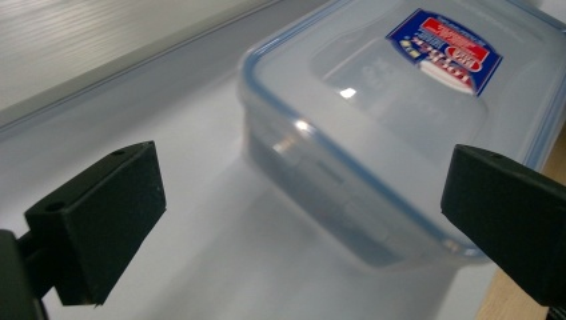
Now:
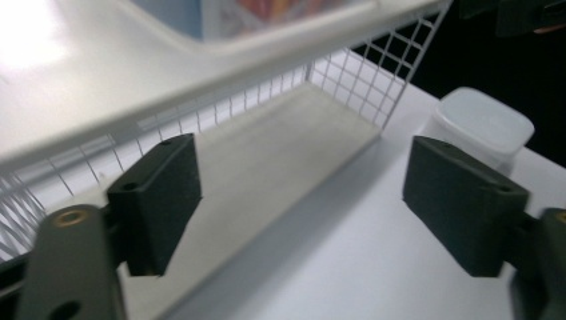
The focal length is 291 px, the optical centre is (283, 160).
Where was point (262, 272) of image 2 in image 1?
[187, 82]
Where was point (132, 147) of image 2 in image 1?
out of view
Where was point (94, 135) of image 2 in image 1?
moved
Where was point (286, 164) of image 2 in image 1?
out of view
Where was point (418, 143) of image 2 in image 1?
on the gripper
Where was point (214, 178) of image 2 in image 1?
out of view
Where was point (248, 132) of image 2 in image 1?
out of view
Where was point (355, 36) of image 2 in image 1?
out of view
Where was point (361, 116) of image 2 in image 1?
out of view
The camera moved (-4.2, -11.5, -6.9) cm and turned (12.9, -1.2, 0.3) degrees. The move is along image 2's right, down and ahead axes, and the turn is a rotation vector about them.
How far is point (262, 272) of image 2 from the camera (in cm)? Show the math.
Match in image 1: (187, 82)
Lens distortion: small
Without the rotation = (187, 82) rotated by (-12.9, 1.2, -0.3) degrees = (197, 150)
Disparity in y = 150 − 272 = -122 px
Pixels from centre = 150 − 160 = -10 px
Depth = (focal length × move down − pixels from centre × move ahead) / disparity = (291 × (-11.5) − (-10) × (-6.9)) / (-122) = (-3346.5 − 69) / (-122) = -3415.5 / (-122) = 28.0 cm
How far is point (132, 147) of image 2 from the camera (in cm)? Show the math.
Match in image 1: out of view, so can't triangulate
Depth ≈ 35.1 cm
